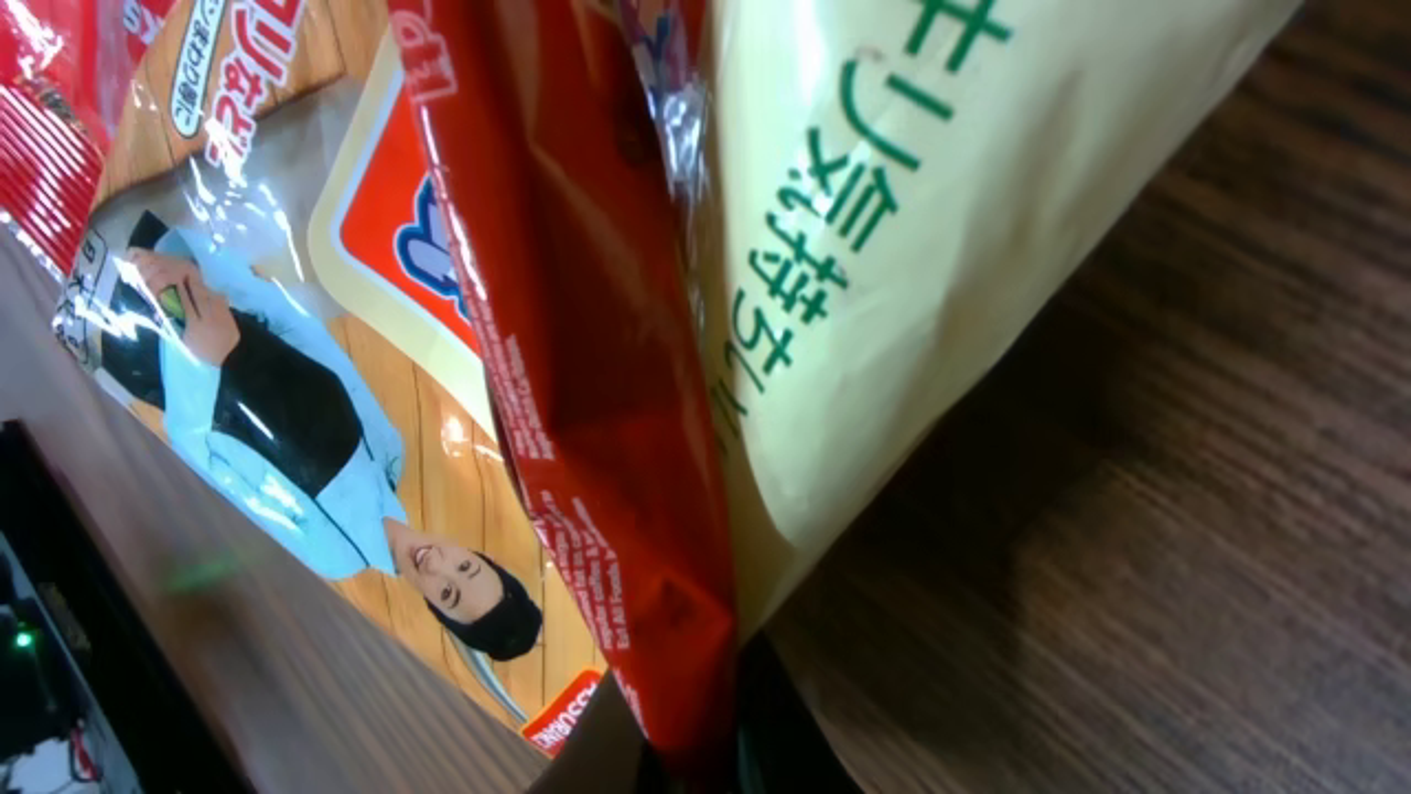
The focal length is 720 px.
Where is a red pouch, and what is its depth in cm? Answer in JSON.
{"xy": [521, 78], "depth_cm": 5.6}
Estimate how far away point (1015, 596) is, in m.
0.084
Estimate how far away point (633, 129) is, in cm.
6.1
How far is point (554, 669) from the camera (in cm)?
9.4
